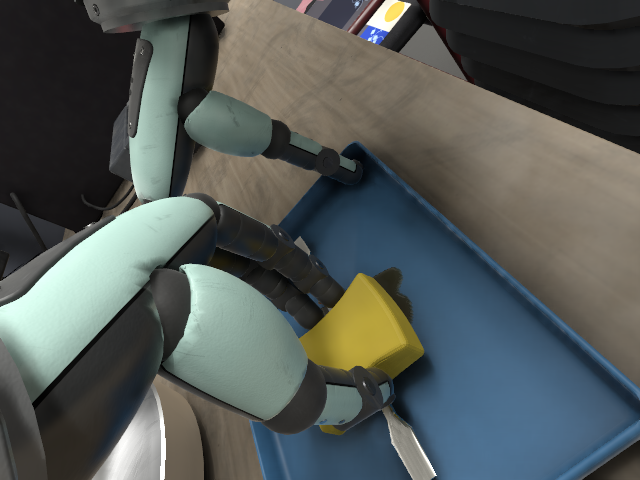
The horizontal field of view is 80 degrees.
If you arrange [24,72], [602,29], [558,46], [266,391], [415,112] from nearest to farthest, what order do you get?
1. [266,391]
2. [415,112]
3. [602,29]
4. [558,46]
5. [24,72]

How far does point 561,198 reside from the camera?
138mm

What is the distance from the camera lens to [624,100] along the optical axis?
26.9 centimetres

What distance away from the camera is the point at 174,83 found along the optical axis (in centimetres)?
15.5

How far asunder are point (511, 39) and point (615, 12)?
0.099m

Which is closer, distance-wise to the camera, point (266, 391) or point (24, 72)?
point (266, 391)

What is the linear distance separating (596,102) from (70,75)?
57.9 cm

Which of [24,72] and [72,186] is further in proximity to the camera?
[72,186]

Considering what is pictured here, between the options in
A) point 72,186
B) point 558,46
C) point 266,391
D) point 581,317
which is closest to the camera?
point 266,391

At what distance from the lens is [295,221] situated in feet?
0.756

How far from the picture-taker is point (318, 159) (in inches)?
7.59

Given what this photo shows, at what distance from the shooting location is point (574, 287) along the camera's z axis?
0.124 m

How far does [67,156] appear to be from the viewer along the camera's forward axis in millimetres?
528

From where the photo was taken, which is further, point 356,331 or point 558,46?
point 558,46

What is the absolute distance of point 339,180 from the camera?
0.207m

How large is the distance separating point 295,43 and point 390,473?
35.1cm

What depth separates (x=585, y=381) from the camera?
0.362 ft

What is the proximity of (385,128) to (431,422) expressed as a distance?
0.154m

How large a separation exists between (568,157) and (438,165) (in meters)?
0.054

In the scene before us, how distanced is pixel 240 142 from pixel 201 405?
16.0cm

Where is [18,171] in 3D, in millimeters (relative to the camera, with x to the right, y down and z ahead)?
(-402, -91, 511)

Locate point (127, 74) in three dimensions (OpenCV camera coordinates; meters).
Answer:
(-0.260, -0.223, 0.516)

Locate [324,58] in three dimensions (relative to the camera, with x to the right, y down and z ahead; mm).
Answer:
(4, -145, 307)
